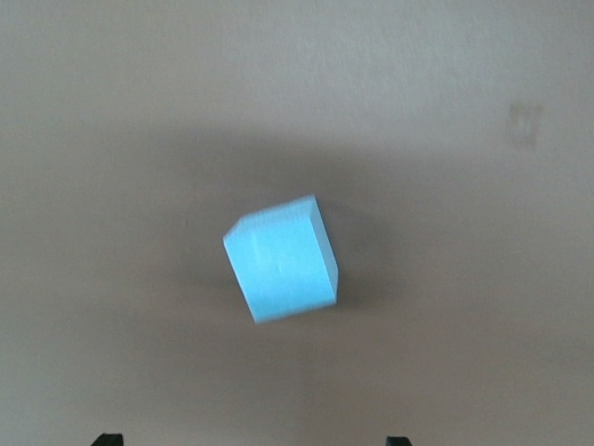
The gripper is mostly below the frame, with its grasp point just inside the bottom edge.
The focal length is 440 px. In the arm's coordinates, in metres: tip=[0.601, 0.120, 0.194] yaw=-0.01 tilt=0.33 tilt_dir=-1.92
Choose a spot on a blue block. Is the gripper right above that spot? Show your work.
Blue block: at (281, 273)
Spot straight below the gripper: (292, 289)
Error right in the image ≈ -0.007 m
Error up in the image ≈ 0.011 m
Image right, in the arm's axes = (cos(yaw), sin(yaw)) = (cos(-0.01), sin(-0.01)) = (1.000, -0.010)
Image up, in the arm's axes = (-sin(yaw), cos(yaw)) = (0.010, 1.000)
Move = error right × image right + error up × image up = -0.007 × (1.000, -0.010) + 0.011 × (0.010, 1.000) = (-0.007, 0.011) m
Goal = tip + move = (0.601, 0.120) + (-0.007, 0.011) = (0.594, 0.131) m
Distance to move = √((-0.007)² + 0.011²) = 0.013 m
Lined up (within 0.02 m)? 0.013 < 0.02, so yes
